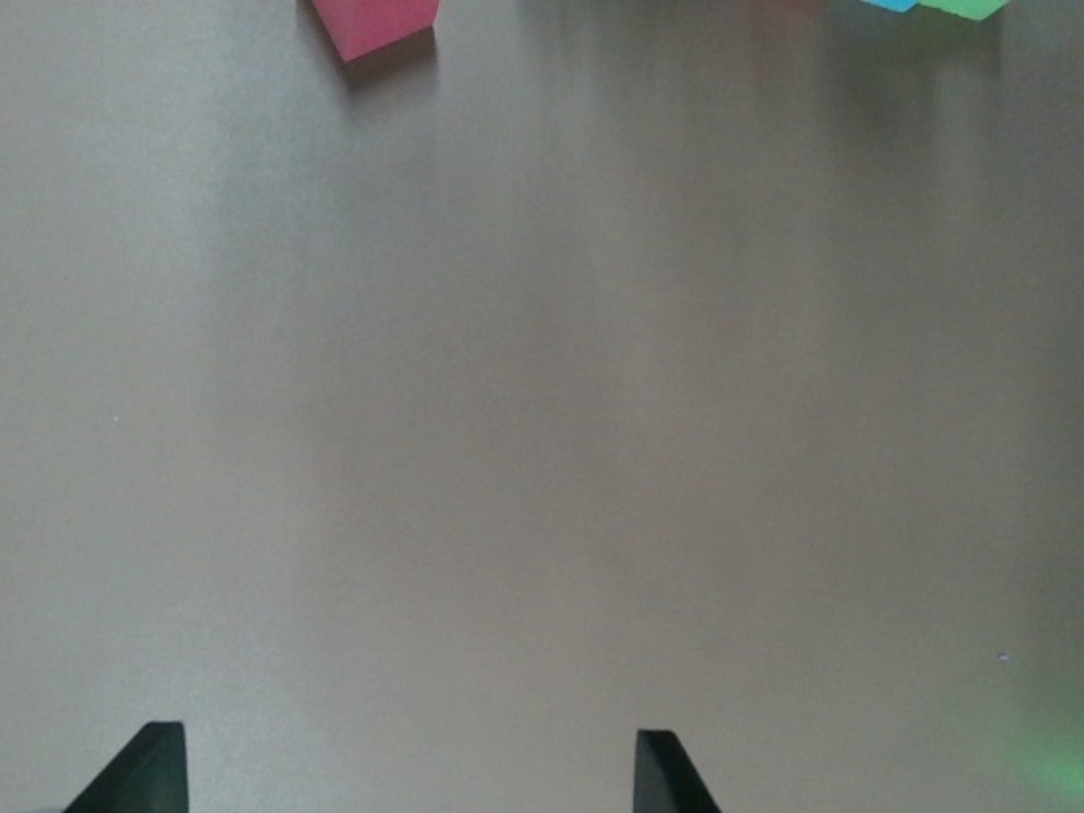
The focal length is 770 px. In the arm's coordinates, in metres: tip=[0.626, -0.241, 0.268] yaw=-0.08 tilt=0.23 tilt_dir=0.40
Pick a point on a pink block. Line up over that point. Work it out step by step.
Pink block: pixel (351, 30)
Where the gripper would land: (343, 602)
Error right in the image ≈ 0.007 m
Error up in the image ≈ 0.308 m
Image right, in the arm's axes = (cos(yaw), sin(yaw)) = (cos(-0.08), sin(-0.08)) = (0.997, -0.080)
Image up, in the arm's axes = (-sin(yaw), cos(yaw)) = (0.080, 0.997)
Move = error right × image right + error up × image up = 0.007 × (0.997, -0.080) + 0.308 × (0.080, 0.997) = (0.032, 0.307) m
Target = tip + move = (0.626, -0.241) + (0.032, 0.307) = (0.658, 0.066) m
Length of the move = √(0.032² + 0.307²) = 0.309 m
Lined up before moving (within 0.02 m)? 0.309 ≥ 0.02, so no
